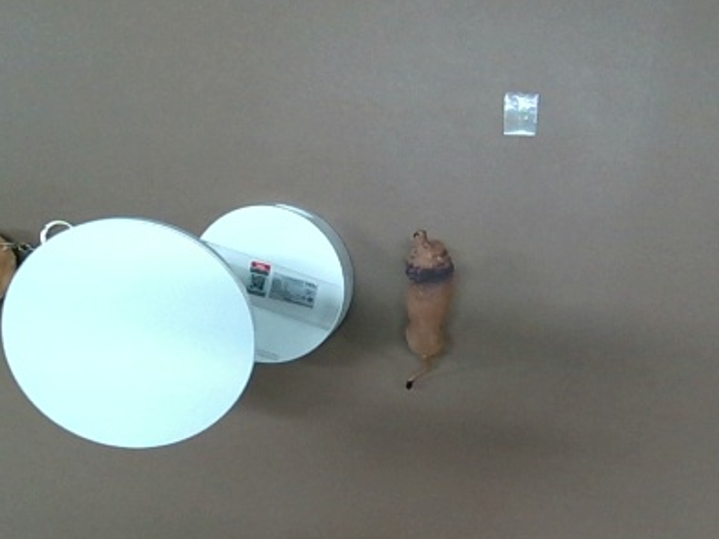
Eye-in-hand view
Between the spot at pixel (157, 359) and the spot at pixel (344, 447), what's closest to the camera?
The spot at pixel (157, 359)
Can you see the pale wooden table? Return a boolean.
False
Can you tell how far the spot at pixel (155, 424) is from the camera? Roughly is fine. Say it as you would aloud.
Thirty-seven centimetres
